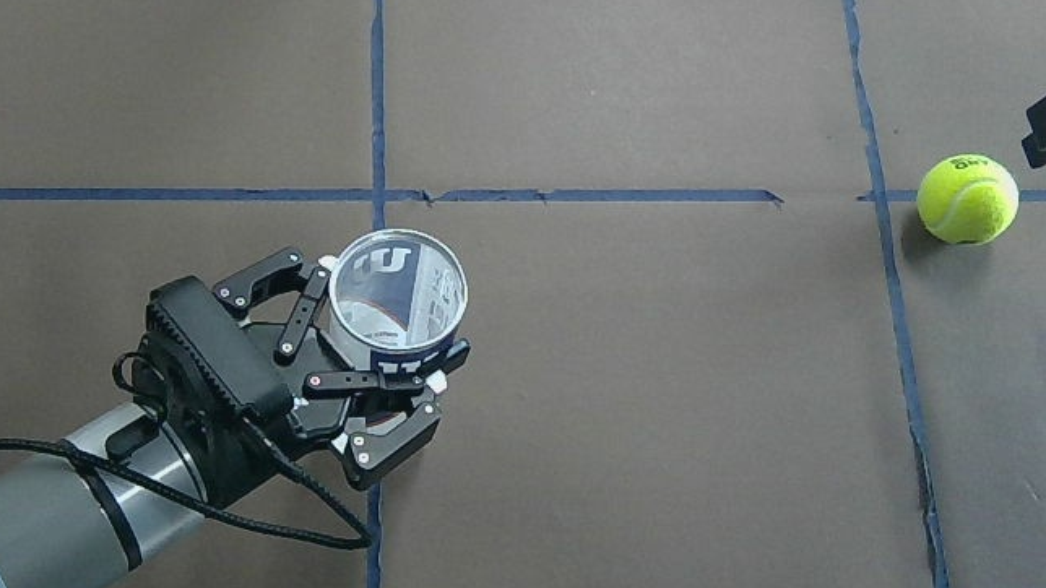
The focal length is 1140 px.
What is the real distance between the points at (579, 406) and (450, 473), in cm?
10.8
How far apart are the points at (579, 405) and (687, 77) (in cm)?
30.2
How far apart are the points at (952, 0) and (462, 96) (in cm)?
43.3
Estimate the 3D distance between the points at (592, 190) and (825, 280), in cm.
19.2
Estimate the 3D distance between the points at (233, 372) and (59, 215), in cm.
43.3
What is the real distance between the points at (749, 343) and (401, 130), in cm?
31.9
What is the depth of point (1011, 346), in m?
0.855
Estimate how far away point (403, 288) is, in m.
0.712
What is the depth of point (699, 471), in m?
0.821
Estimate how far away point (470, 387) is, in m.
0.845
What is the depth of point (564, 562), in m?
0.796
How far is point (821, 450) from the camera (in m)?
0.827
